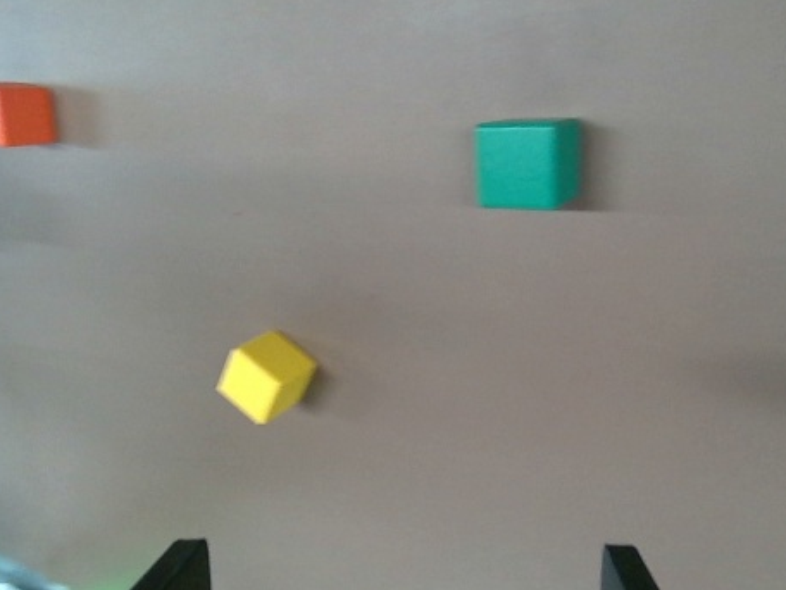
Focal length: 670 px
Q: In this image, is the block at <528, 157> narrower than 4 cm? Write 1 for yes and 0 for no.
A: 0
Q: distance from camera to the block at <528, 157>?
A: It's roughly 37.8 cm from the lens.
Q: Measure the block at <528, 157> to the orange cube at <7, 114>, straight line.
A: Approximately 48.1 cm.
